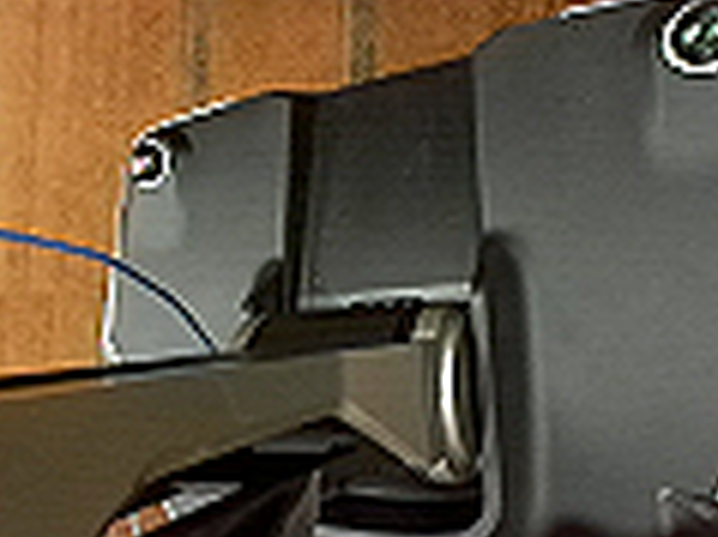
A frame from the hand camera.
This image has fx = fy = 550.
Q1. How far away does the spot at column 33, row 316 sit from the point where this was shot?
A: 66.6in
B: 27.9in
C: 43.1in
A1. C

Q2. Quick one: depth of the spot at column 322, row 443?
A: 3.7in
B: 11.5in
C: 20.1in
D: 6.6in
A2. B

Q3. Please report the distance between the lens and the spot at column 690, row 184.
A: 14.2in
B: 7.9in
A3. A

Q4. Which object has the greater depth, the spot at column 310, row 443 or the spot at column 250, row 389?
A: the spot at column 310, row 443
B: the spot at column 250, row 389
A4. A

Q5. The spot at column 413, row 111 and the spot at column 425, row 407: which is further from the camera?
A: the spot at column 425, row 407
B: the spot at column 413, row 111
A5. B

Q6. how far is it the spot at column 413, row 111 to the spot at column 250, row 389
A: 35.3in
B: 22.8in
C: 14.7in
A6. C

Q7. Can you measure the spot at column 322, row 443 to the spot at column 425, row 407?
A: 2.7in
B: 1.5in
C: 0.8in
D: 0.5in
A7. A

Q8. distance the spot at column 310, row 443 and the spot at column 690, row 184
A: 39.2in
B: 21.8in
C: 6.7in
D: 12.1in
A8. D

